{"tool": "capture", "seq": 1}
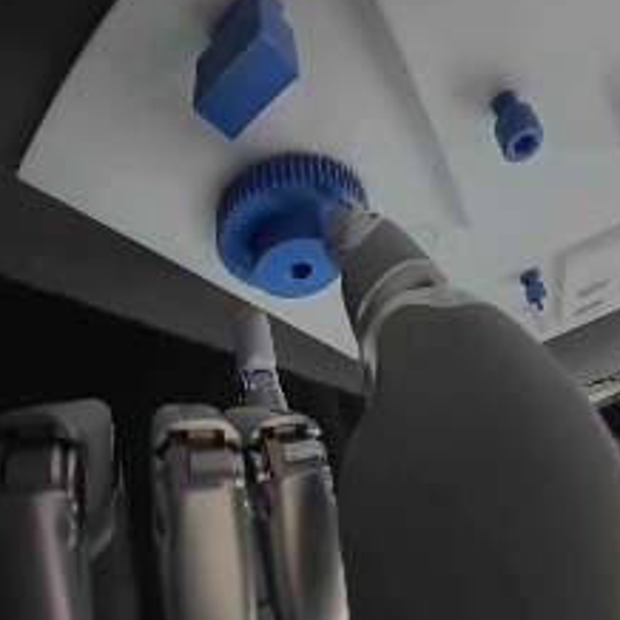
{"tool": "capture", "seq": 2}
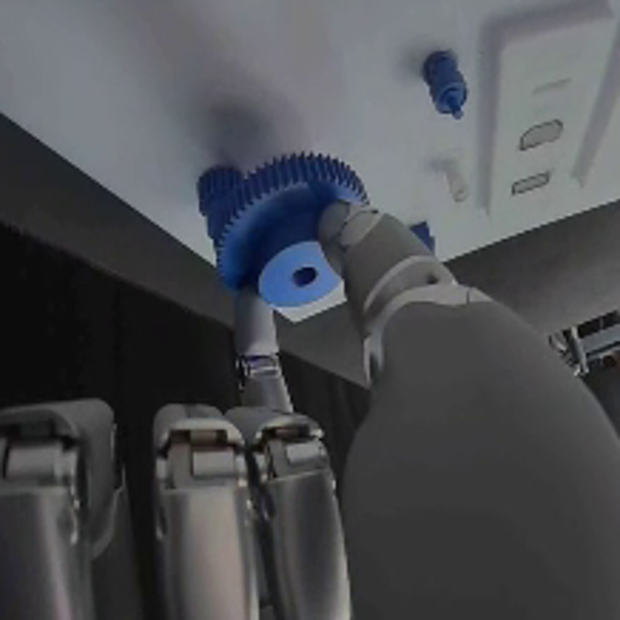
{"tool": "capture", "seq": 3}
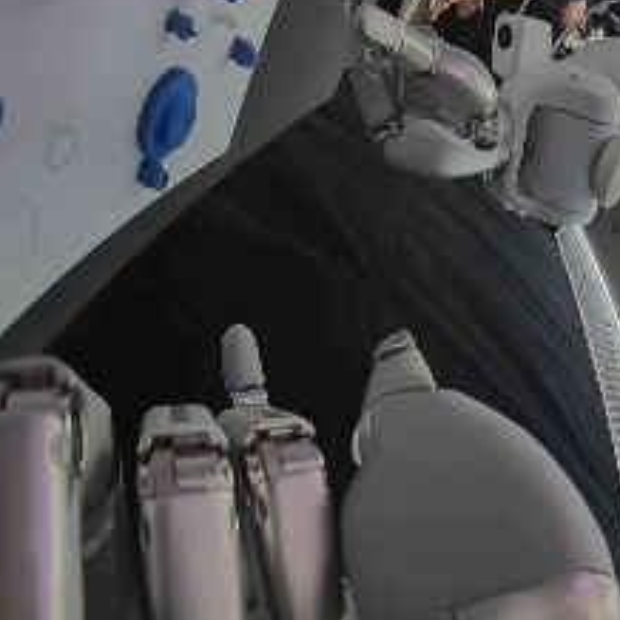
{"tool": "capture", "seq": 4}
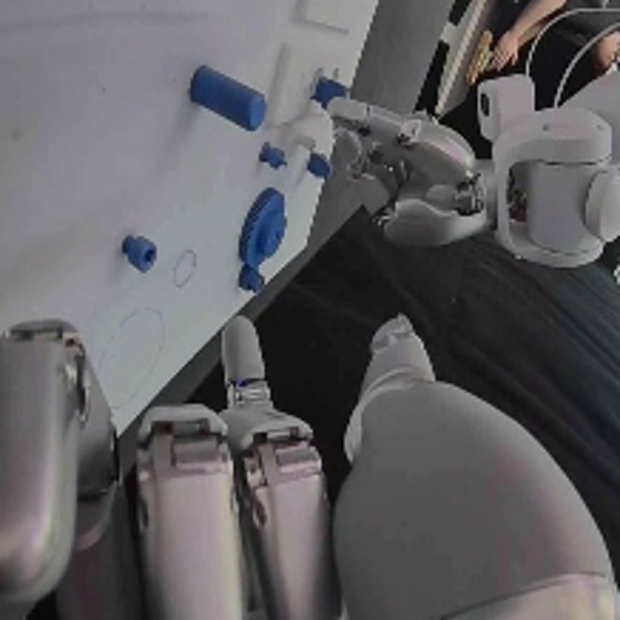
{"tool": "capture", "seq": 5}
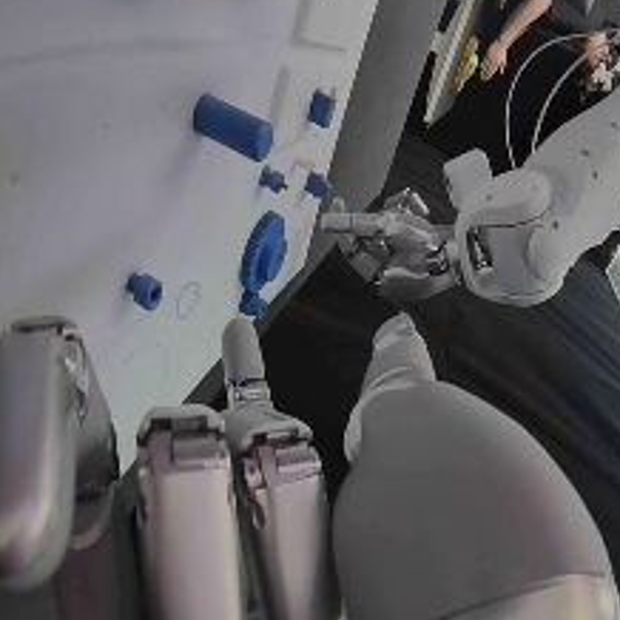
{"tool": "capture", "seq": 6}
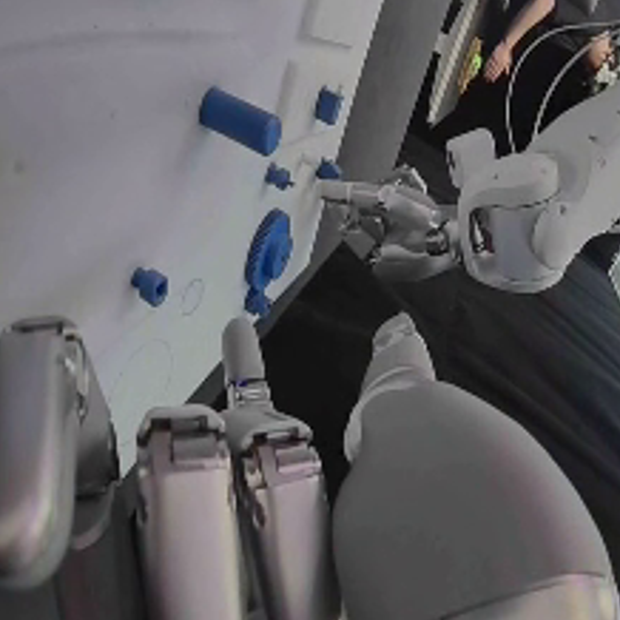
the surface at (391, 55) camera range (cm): 46.4
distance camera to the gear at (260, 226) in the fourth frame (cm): 32.3
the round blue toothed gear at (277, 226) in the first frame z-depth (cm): 13.1
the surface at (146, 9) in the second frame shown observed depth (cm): 9.5
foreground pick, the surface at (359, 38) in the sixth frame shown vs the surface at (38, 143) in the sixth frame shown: surface at (38, 143) in the sixth frame shown
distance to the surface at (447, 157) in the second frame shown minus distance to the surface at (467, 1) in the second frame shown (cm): 6.7
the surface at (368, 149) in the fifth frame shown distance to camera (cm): 58.4
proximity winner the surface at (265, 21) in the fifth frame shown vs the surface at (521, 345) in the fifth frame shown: surface at (265, 21) in the fifth frame shown
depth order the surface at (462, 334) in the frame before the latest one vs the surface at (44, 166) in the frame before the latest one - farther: surface at (462, 334) in the frame before the latest one
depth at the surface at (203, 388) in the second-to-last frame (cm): 33.9
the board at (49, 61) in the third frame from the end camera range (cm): 10.5
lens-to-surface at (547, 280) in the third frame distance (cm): 194.7
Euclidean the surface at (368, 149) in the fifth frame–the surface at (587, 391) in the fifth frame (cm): 128.0
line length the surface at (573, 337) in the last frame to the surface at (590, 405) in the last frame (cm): 40.3
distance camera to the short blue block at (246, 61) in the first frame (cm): 7.2
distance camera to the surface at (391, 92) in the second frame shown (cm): 13.9
